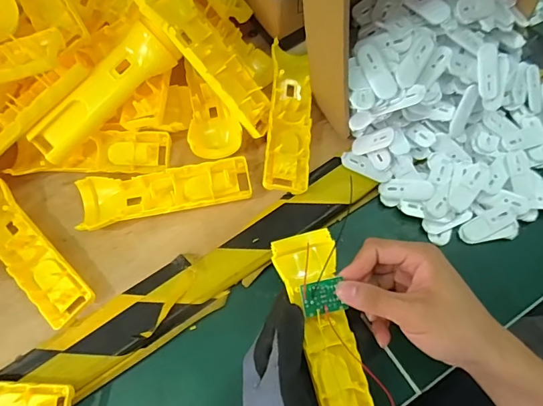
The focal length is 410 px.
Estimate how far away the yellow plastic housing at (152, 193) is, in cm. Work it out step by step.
Endpoints: (82, 204), (248, 172)
Physical span ≈ 15.9 cm
Span in the image = sqrt((248 - 82)^2 + (204 - 172)^2) = 169 px
Depth = focal length * physical span / span in the image = 410 * 15.9 / 169 = 38.6 cm
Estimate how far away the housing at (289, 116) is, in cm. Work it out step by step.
Endpoints: (294, 54), (284, 191)
Physical span ≈ 13.6 cm
Span in the image = sqrt((294 - 284)^2 + (191 - 54)^2) = 137 px
Depth = focal length * physical span / span in the image = 410 * 13.6 / 137 = 40.7 cm
